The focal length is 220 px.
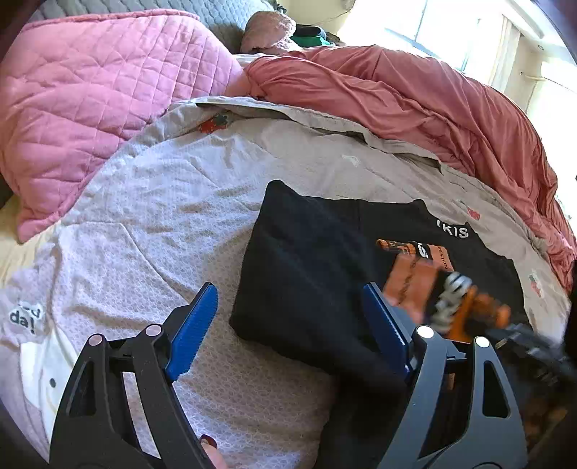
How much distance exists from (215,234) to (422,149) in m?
0.521

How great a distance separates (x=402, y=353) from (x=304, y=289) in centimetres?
8.3

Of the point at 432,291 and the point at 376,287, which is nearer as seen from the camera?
the point at 376,287

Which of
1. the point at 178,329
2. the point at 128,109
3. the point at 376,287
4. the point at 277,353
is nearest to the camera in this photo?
the point at 178,329

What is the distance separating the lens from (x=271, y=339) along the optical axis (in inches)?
4.81

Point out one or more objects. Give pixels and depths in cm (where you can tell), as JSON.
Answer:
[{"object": "pink quilted pillow", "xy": [90, 97]}, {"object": "pale patterned sheet", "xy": [152, 224], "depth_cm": 19.4}, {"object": "salmon-red blanket", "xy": [415, 97], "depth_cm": 45.7}, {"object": "black garment", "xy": [310, 274]}, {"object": "cuff", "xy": [469, 310], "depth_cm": 12.6}]

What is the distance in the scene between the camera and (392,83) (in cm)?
46.4

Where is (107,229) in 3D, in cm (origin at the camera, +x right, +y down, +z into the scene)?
(-18.3, -0.1, 17.1)

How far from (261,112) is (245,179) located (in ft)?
0.615

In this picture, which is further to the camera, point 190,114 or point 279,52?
point 279,52

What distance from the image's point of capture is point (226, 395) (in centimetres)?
11.0

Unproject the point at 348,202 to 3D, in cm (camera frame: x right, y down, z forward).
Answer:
(7.8, -3.6, 27.8)

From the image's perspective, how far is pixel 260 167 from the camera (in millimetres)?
300

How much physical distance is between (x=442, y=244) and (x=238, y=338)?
292 mm

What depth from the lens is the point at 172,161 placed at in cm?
26.6

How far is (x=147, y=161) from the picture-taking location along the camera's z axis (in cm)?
24.7

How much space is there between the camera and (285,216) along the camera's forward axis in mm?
183

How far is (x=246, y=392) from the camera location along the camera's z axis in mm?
115
